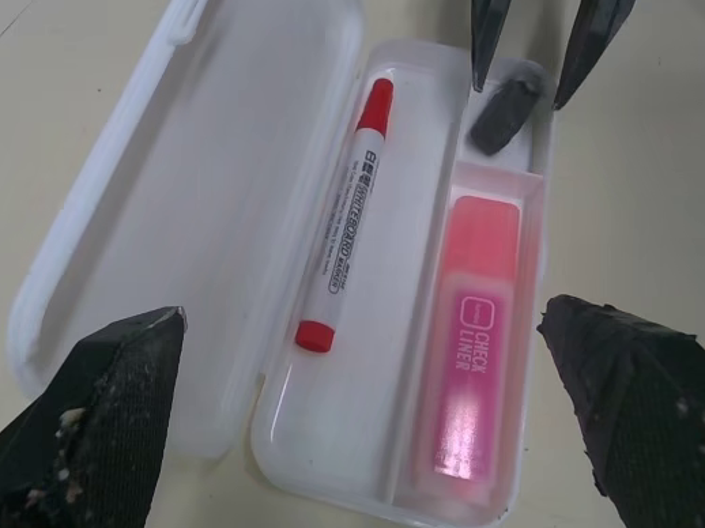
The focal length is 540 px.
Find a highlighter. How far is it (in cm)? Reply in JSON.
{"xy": [468, 336], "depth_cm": 18.5}
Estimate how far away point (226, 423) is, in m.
0.171
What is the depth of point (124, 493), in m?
0.073
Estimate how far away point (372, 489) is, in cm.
17.7
